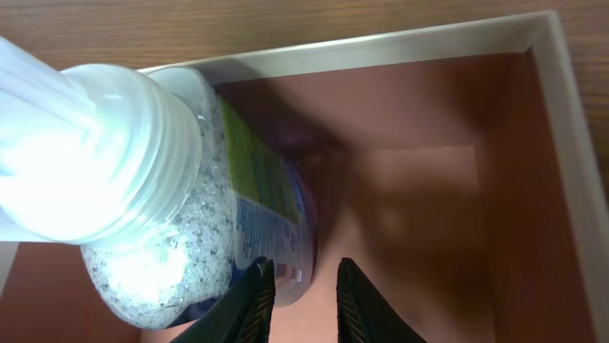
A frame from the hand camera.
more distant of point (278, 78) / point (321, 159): point (321, 159)
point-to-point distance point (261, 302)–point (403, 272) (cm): 9
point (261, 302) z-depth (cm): 8
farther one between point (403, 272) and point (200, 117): point (403, 272)
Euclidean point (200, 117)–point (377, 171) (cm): 11
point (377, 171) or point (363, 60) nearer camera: point (363, 60)
